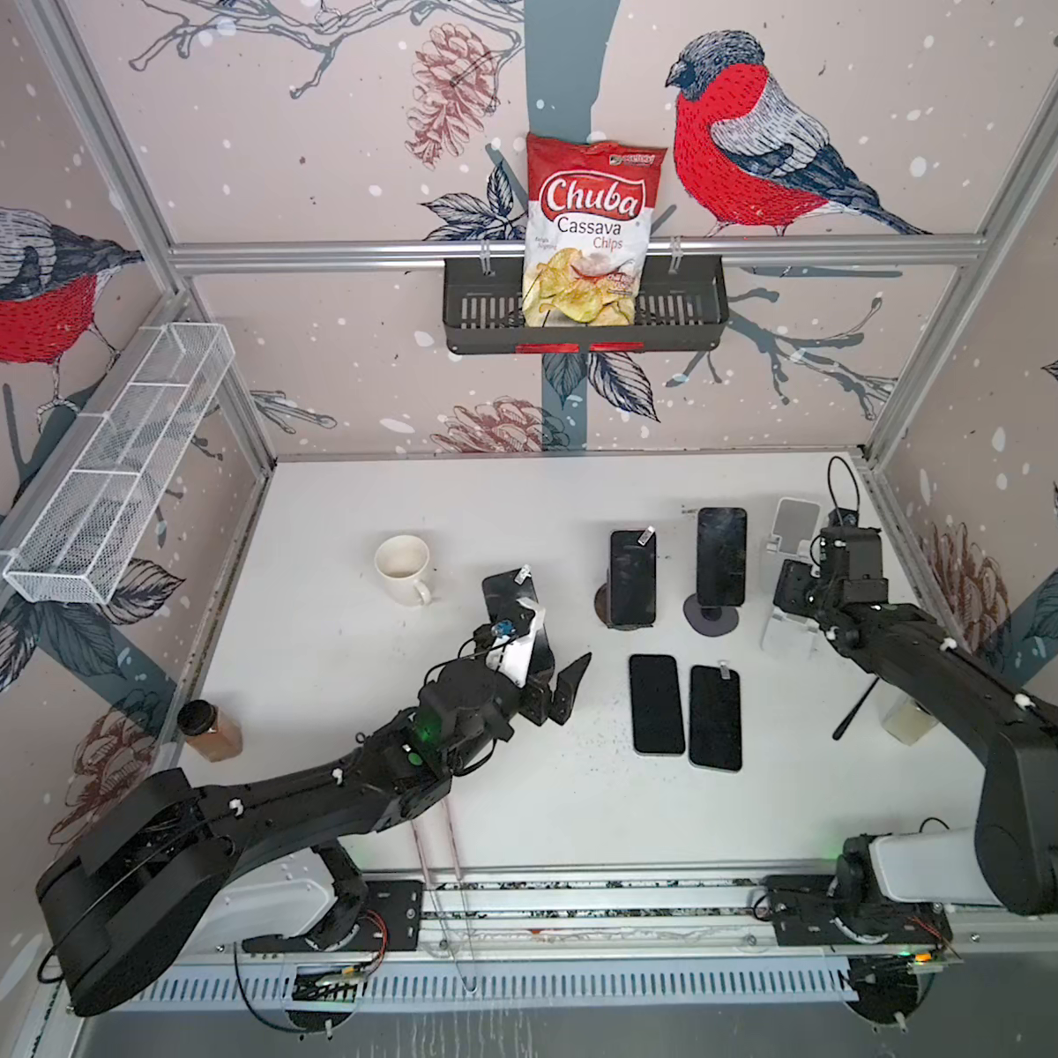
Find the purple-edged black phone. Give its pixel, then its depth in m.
(632, 566), 0.957 m
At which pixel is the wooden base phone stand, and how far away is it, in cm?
(599, 599), 102.1 cm
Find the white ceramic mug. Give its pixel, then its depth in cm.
(402, 560), 100.2 cm
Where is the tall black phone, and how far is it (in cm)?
(721, 567), 94.3 cm
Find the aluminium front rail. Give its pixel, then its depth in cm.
(722, 918), 75.6 cm
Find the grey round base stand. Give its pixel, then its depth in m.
(713, 620), 1.004 m
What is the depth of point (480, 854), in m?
0.792
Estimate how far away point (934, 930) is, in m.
0.728
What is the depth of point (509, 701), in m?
0.701
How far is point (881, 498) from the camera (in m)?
1.201
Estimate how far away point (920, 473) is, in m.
1.142
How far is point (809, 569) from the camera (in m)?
0.829
